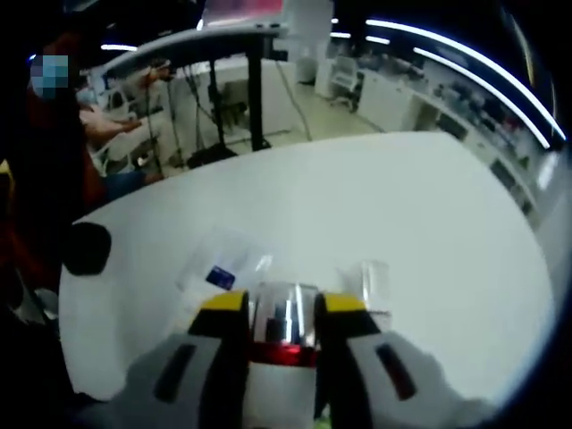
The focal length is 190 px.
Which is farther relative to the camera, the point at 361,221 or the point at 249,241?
the point at 361,221

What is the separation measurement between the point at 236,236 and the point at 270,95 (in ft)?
5.623

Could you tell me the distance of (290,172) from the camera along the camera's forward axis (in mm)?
225

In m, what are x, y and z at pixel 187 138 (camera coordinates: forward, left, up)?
(1.360, 0.828, 0.624)

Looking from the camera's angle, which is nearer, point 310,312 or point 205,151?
point 310,312

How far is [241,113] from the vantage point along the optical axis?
1.627m

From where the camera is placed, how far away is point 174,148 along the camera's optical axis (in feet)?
3.976

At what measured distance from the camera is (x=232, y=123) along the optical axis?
166.3cm

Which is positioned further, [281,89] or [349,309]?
[281,89]

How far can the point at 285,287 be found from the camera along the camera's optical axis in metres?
0.100

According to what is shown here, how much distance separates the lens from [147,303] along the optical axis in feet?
0.368

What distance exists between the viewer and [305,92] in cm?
318.9

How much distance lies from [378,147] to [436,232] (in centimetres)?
18.9

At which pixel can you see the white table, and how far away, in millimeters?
[429, 223], 182 millimeters

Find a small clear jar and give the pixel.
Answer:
(373, 284)

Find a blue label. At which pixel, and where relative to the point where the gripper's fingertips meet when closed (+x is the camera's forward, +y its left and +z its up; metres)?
[221,280], offset (0.006, 0.061, 0.002)

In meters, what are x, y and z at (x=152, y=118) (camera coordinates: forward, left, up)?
(1.038, 1.011, 0.719)

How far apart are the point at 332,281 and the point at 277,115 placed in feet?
6.026

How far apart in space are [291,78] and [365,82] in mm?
1305

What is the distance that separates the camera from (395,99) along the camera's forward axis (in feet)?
5.660
